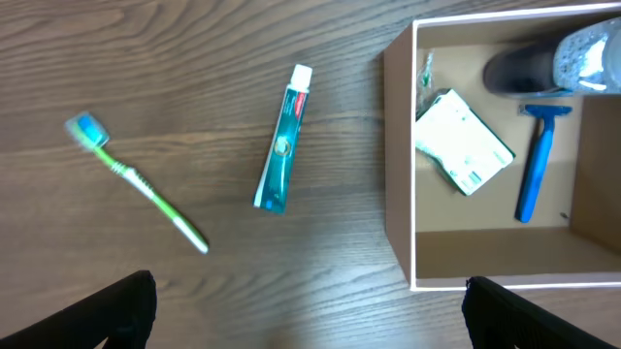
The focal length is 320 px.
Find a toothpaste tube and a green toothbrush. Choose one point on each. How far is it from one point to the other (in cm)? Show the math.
Toothpaste tube: pixel (270, 197), depth ~ 31.5 cm
Green toothbrush: pixel (84, 129), depth ~ 31.0 cm
Difference in the image plane ~ 19.6 cm
Depth difference = 31.5 - 31.0 = 0.5 cm
Total distance = sqrt(difference in the image plane**2 + depth difference**2) = sqrt(19.6**2 + 0.5**2) = 19.6 cm
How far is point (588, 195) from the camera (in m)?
0.29
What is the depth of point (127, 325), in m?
0.08
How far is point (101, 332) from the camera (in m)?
0.07
